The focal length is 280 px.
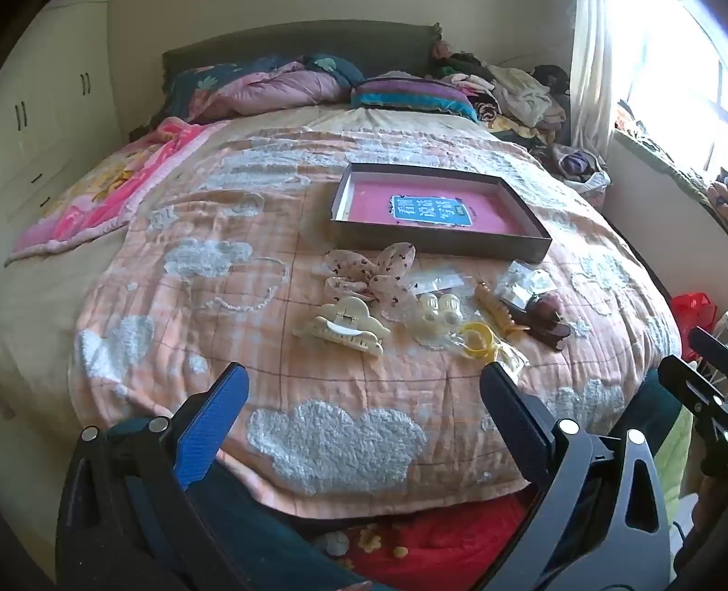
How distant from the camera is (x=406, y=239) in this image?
0.338m

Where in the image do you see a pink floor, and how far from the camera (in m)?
(486,220), 0.418 m

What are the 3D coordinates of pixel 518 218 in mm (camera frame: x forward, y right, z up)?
(417, 263, 130)

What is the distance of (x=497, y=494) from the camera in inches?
8.88

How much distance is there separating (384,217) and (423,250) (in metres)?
0.093

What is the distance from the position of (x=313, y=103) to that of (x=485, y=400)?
1.484 m

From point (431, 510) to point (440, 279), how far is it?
26.4 cm

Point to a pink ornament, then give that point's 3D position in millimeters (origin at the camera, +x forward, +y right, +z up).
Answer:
[547,318], at (277, 211, -27)

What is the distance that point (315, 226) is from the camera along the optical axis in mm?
388

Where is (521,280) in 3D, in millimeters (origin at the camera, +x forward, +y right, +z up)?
(293, 184, 17)

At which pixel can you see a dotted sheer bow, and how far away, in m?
(372, 272), 0.296 m

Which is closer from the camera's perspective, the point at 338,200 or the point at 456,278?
the point at 456,278

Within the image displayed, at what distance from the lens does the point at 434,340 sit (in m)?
0.273

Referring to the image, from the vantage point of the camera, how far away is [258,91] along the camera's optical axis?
1014 millimetres

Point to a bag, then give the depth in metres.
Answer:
(478, 340), 0.268 metres

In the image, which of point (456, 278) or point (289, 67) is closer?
point (456, 278)

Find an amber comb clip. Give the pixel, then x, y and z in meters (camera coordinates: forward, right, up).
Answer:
(494,306), at (0.296, 0.148, -0.013)

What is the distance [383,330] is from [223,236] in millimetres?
276

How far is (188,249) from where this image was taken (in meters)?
0.353

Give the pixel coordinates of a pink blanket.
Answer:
(110, 189)

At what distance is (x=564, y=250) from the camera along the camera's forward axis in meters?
0.379

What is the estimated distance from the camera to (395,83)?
1055 millimetres

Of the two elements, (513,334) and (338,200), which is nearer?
(513,334)
